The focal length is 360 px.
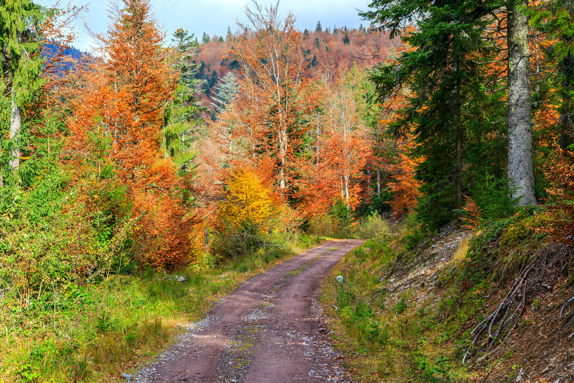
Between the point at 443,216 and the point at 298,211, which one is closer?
the point at 443,216

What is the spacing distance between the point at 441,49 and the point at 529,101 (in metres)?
2.94

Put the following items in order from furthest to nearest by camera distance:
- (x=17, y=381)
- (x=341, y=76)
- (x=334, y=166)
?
1. (x=341, y=76)
2. (x=334, y=166)
3. (x=17, y=381)

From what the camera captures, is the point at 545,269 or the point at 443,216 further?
the point at 443,216

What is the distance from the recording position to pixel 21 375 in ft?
19.1

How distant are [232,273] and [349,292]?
6.88 metres

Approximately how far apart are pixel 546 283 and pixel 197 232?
54.2 feet

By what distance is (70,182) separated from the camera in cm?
1278

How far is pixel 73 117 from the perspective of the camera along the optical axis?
18.1 meters

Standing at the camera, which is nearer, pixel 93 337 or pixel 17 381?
pixel 17 381

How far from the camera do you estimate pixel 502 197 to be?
955 centimetres

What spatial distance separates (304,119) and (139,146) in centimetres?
1595

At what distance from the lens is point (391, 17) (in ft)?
39.5

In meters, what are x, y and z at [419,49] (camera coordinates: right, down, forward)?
(4.18, -4.52, 11.58)

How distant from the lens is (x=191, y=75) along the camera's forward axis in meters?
38.1

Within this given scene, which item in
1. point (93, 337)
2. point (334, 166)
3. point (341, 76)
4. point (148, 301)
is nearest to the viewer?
point (93, 337)

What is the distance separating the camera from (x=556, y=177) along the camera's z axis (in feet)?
19.7

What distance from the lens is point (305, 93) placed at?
27970 mm

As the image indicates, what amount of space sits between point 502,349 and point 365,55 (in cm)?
1018

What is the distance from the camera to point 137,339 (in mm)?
8565

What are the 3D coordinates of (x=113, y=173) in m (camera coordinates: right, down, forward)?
(-7.23, -0.75, 14.57)

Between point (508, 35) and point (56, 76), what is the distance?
18381mm

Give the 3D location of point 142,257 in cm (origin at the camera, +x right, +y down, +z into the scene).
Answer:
(-594, 269, 1448)
